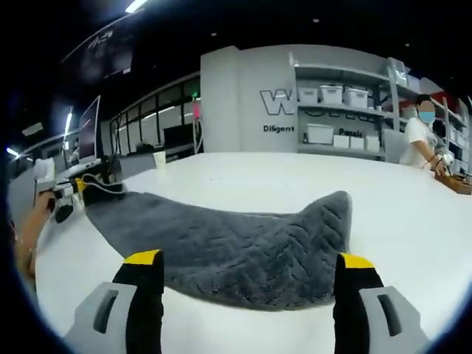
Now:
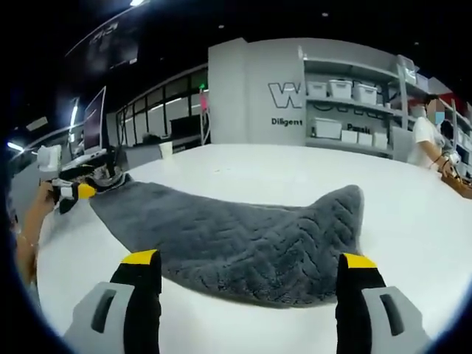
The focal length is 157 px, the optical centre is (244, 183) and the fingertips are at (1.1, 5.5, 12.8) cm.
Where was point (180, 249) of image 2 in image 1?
[175, 257]
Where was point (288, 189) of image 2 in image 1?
[280, 197]
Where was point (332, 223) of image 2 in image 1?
[321, 229]
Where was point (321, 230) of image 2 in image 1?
[310, 235]
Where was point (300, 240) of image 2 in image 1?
[289, 246]
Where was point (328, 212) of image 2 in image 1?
[316, 218]
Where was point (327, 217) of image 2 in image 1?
[316, 223]
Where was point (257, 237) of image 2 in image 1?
[248, 245]
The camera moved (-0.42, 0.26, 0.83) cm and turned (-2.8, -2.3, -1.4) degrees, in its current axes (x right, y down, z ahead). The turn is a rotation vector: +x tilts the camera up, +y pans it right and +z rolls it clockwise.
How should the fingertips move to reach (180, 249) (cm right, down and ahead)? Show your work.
Match in image 1: (175, 257)
Lens distortion: too large to triangulate
Estimated depth ≈ 16.9 cm
Right of the camera ≈ -7.9 cm
Down from the camera ≈ 8.1 cm
From the fingertips = (right, down, depth) − fingertips = (-7.9, 8.1, 16.9) − (1.1, 5.5, 12.8) = (-9.0, 2.6, 4.1) cm
If I closed now, would that point be between the fingertips? no
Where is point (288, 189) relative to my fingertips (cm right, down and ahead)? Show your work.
Match in image 1: (280, 197)
Lens distortion: small
Corrected for the turn = (280, 197) rotated by (2.8, 2.3, 1.4) degrees = (286, 190)
Disparity in x = 286 − 288 = -2 px, too small to triangulate
Estimated depth ≈ 33.2 cm
Right of the camera ≈ 9.6 cm
Down from the camera ≈ 1.3 cm
From the fingertips = (right, down, depth) − fingertips = (9.6, 1.3, 33.2) − (1.1, 5.5, 12.8) = (8.5, -4.2, 20.4) cm
If I closed now, would that point be between the fingertips? no
